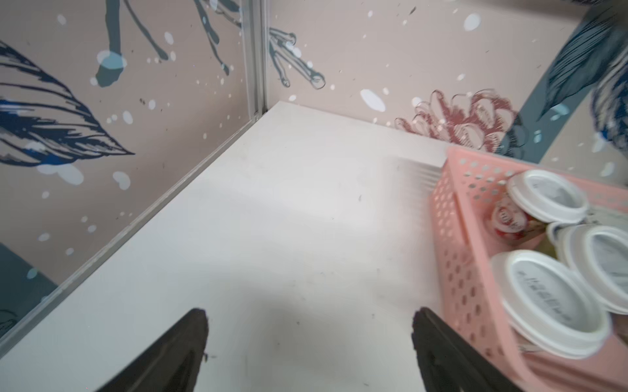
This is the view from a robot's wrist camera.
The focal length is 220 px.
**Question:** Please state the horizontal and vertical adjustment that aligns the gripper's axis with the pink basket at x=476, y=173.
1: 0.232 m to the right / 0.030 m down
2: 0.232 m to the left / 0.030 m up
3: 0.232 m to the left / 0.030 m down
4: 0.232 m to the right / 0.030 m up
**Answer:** 1

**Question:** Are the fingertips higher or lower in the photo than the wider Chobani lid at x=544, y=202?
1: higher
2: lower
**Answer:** 2

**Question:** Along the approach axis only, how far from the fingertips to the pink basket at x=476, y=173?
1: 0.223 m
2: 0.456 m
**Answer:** 1

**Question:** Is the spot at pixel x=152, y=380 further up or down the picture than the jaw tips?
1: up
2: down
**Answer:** 2

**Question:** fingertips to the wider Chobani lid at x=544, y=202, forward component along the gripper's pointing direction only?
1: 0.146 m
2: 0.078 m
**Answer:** 1

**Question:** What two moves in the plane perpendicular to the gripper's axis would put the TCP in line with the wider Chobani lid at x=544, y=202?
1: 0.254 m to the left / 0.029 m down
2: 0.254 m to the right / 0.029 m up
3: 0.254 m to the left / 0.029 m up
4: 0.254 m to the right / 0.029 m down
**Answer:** 4

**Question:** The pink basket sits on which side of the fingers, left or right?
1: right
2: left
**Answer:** 1

